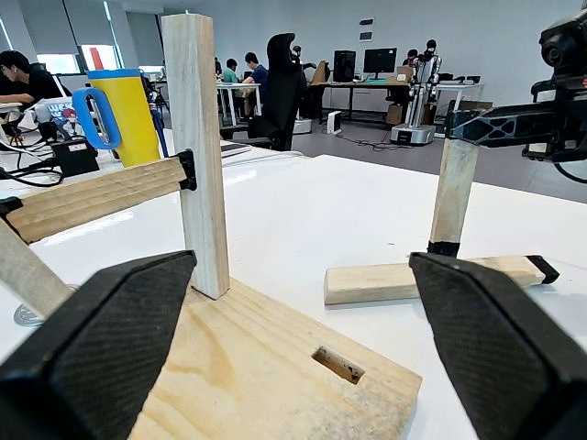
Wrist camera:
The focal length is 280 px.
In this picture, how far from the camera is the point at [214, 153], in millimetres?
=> 221
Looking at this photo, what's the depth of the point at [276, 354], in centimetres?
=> 20.0
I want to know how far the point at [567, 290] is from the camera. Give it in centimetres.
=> 28.6
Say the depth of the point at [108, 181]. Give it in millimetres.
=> 178
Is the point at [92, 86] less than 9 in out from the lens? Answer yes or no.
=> no
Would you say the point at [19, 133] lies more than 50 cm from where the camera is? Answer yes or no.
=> yes
